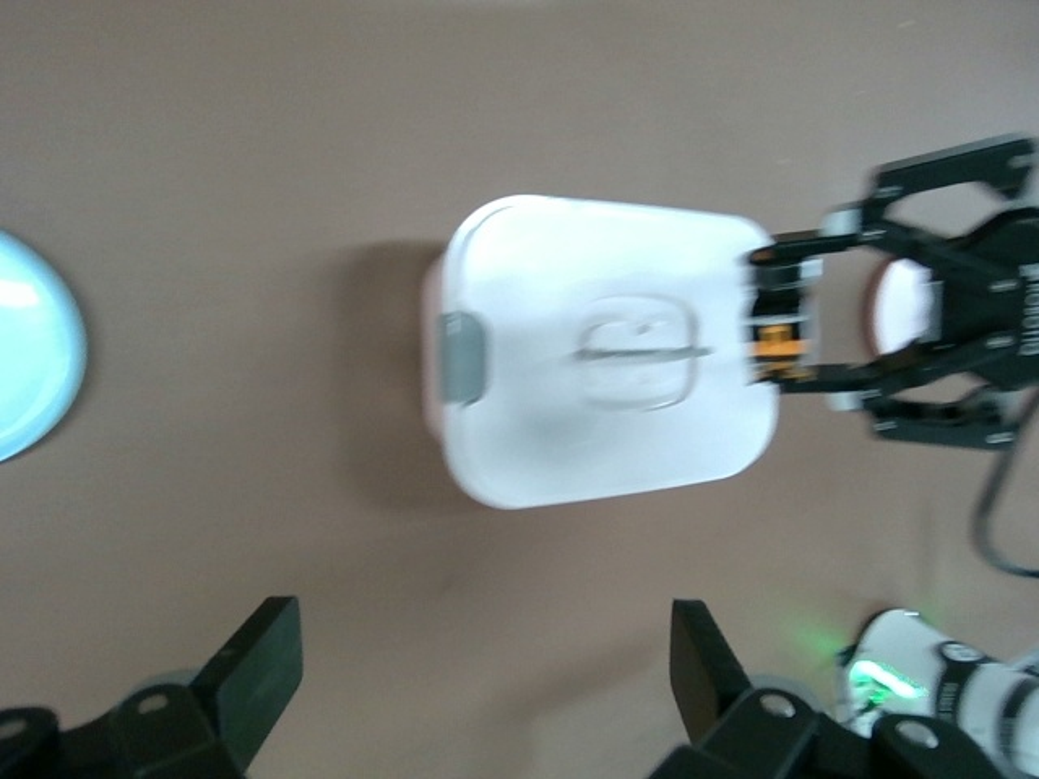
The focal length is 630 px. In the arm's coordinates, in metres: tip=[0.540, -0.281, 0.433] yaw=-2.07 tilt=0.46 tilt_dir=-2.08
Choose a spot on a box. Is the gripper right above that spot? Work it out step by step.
Box: at (552, 421)
Spot straight below the gripper: (295, 429)
Gap right in the picture ≈ 0.175 m
Gap up in the picture ≈ 0.011 m
Picture right, in the arm's axes = (cos(yaw), sin(yaw)) = (cos(-2.07), sin(-2.07)) = (-0.479, -0.878)
Picture up, in the arm's axes = (-sin(yaw), cos(yaw)) = (0.878, -0.479)
Move = gap right * picture right + gap up * picture up = 0.175 * (-0.479, -0.878) + 0.011 * (0.878, -0.479) = (-0.074, -0.159) m
Goal = tip + move = (0.540, -0.281) + (-0.074, -0.159) = (0.466, -0.440) m
Length of the move = sqrt((-0.074)^2 + (-0.159)^2) = 0.175 m
Lined up (within 0.02 m)? 0.175 >= 0.02, so no
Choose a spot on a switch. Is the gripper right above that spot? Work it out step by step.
Switch: at (778, 336)
Spot straight below the gripper: (295, 429)
Gap right in the picture ≈ 0.204 m
Gap up in the picture ≈ 0.075 m
Picture right, in the arm's axes = (cos(yaw), sin(yaw)) = (cos(-2.07), sin(-2.07)) = (-0.479, -0.878)
Picture up, in the arm's axes = (-sin(yaw), cos(yaw)) = (0.878, -0.479)
Move = gap right * picture right + gap up * picture up = 0.204 * (-0.479, -0.878) + 0.075 * (0.878, -0.479) = (-0.032, -0.215) m
Goal = tip + move = (0.540, -0.281) + (-0.032, -0.215) = (0.508, -0.496) m
Length of the move = sqrt((-0.032)^2 + (-0.215)^2) = 0.217 m
Lined up (within 0.02 m)? 0.217 >= 0.02, so no
